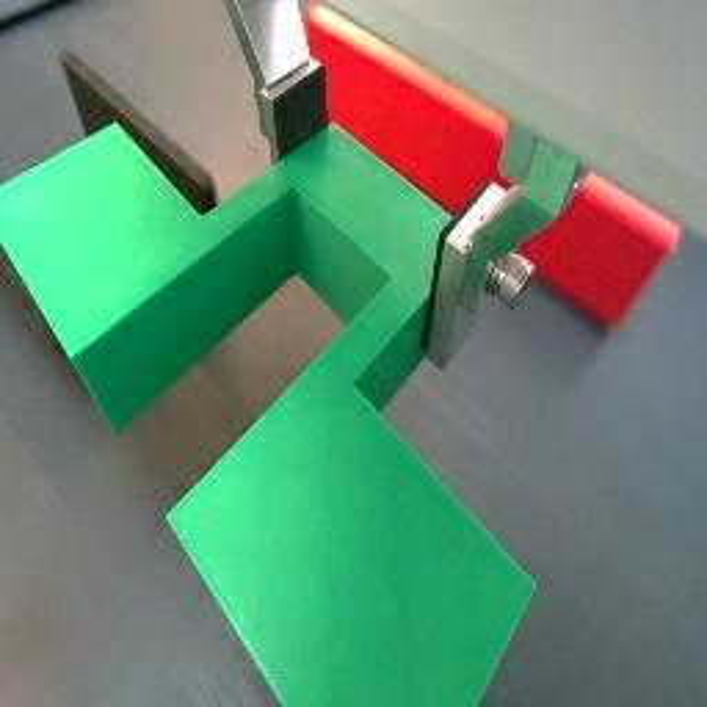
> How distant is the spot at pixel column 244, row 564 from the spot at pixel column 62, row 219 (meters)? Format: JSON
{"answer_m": 0.104}
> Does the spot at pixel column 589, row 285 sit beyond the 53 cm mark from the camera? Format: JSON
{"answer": false}
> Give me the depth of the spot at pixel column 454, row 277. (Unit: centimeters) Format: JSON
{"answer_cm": 11.7}
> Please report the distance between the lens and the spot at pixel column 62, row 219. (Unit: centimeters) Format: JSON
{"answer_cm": 13.5}
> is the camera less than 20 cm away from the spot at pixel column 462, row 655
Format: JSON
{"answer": true}
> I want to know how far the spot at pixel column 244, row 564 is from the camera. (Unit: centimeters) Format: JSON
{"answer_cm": 9.1}
